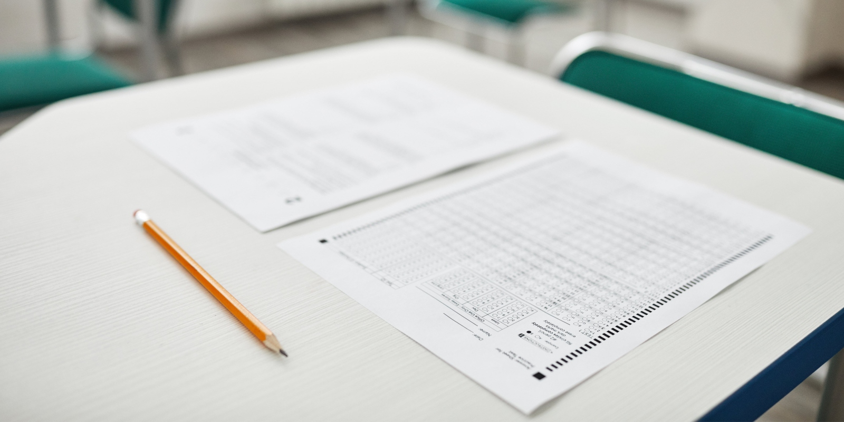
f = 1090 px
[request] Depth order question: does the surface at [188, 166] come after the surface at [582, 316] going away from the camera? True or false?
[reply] true
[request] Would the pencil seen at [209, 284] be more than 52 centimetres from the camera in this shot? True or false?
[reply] true
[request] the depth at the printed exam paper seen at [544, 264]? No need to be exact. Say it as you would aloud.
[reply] seventy-four centimetres
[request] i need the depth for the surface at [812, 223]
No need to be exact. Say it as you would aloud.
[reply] seventy-nine centimetres
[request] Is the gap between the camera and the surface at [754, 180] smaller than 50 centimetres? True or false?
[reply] false
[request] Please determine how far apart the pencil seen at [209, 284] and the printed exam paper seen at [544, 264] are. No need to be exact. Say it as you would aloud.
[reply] twenty-two centimetres
